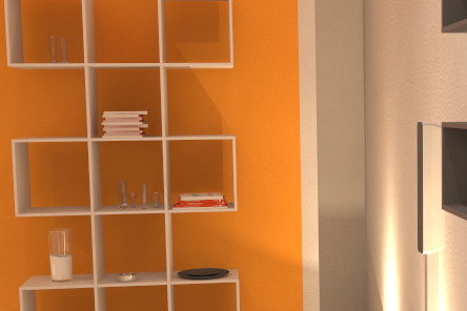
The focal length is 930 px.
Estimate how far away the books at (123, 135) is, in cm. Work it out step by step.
Endpoints: (103, 135), (143, 136)
Physical size ≈ 22.4 cm
Size in pixels = √((143 − 103)² + (136 − 135)²) = 40 px
Depth = focal length × physical size / size in pixels = 930 × 22.4 / 40 = 520.8 cm
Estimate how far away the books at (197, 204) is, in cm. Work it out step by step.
Endpoints: (175, 204), (226, 204)
Physical size ≈ 29.2 cm
Size in pixels = 226 − 175 = 51 px
Depth = focal length × physical size / size in pixels = 930 × 29.2 / 51 = 532.5 cm
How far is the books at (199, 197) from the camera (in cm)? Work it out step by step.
Endpoints: (179, 197), (223, 196)
Physical size ≈ 24.4 cm
Size in pixels = √((223 − 179)² + (197 − 196)²) = 44 px
Depth = focal length × physical size / size in pixels = 930 × 24.4 / 44 = 515.7 cm
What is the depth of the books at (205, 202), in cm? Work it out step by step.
Endpoints: (176, 204), (228, 203)
Physical size ≈ 29.0 cm
Size in pixels = √((228 − 176)² + (204 − 203)²) = 52 px
Depth = focal length × physical size / size in pixels = 930 × 29.0 / 52 = 518.7 cm
